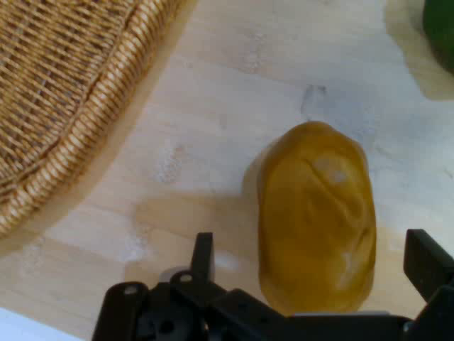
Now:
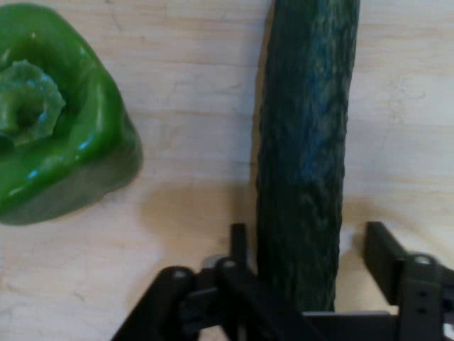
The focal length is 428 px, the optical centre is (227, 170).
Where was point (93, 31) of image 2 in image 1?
out of view
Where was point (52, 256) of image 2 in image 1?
[426, 131]
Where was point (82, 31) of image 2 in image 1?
out of view
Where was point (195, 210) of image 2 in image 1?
out of view
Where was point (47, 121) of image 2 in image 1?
out of view
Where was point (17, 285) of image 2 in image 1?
[387, 150]
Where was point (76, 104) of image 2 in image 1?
out of view
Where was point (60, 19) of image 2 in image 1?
out of view
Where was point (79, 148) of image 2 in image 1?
out of view
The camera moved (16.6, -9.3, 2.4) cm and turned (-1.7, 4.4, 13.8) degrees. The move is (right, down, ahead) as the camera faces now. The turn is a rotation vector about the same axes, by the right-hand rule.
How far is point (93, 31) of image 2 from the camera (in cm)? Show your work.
Match in image 1: out of view, so can't triangulate
Depth by eye ~ 22.3 cm
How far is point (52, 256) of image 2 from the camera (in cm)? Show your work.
Match in image 1: (426, 131)
Lens distortion: small
Without the rotation = (426, 131) rotated by (1.7, -4.4, -13.8) degrees = (372, 78)
Parallax in x = 372 - 52 = 320 px
Pixels from centre = 372 - 227 = 145 px
Depth = (focal length * move right - pixels from centre * move ahead) / parallax = (428 * 16.6 - 145 * 2.4) / 320 = (7104.8 - 348) / 320 = 6756.8 / 320 = 21.1 cm
